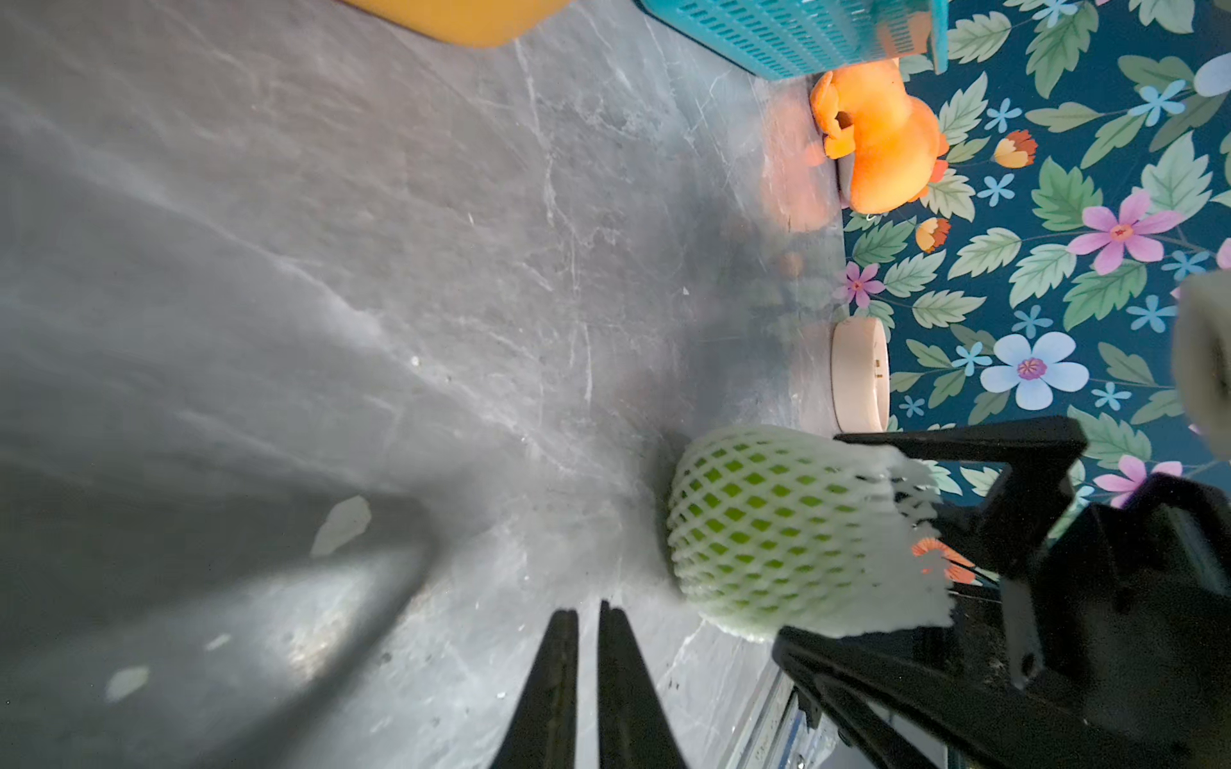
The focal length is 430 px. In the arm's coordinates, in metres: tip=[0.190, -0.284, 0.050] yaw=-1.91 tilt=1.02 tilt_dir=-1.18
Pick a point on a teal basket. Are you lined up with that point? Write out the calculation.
Teal basket: pixel (784, 38)
Spot straight below the gripper: (486, 593)
Error right in the image: about 0.153 m
Error up in the image: about 0.247 m
Image right, in the arm's axes = (cos(yaw), sin(yaw)) = (cos(-1.91), sin(-1.91)) = (-0.333, -0.943)
Image up, in the arm's axes = (-sin(yaw), cos(yaw)) = (0.943, -0.333)
Move = error right * image right + error up * image up = 0.153 * (-0.333, -0.943) + 0.247 * (0.943, -0.333) = (0.182, -0.227) m
Target = tip + move = (0.190, -0.284) + (0.182, -0.227) = (0.372, -0.511) m
Length of the move = sqrt(0.182^2 + (-0.227)^2) = 0.291 m
Lined up (within 0.02 m)? 0.291 >= 0.02, so no
